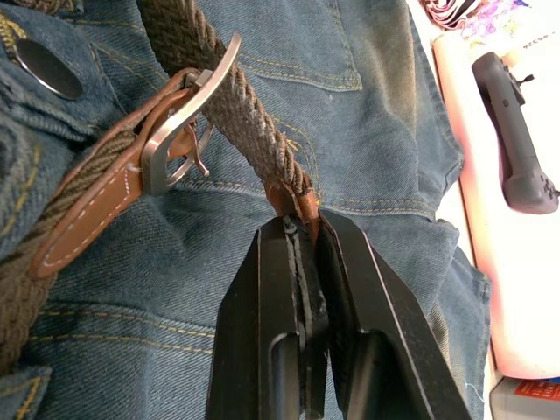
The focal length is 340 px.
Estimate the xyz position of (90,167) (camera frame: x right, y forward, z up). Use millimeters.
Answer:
(-38, 68, 8)

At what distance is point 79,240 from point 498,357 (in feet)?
1.431

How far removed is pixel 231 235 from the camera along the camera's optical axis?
142 mm

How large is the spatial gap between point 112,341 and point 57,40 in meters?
0.083

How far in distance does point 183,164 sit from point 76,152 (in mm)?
44

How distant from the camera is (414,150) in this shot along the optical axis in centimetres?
26.5

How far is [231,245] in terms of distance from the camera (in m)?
0.141

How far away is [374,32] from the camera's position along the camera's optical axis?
28.9 cm

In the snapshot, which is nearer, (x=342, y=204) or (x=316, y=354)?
(x=316, y=354)

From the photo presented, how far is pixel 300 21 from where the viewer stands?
0.779 feet

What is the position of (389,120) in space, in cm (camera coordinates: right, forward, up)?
(8.1, 25.9, 6.4)

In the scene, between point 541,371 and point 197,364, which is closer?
point 197,364

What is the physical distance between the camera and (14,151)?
2.40 inches

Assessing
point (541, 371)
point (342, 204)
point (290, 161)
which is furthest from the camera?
point (541, 371)

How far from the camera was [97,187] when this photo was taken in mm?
69

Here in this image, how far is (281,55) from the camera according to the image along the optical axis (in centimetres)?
21.0

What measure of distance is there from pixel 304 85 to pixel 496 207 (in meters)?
0.301

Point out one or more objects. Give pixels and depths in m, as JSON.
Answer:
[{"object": "belt", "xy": [232, 104], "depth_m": 0.090}, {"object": "buckle", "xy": [179, 127], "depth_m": 0.080}]
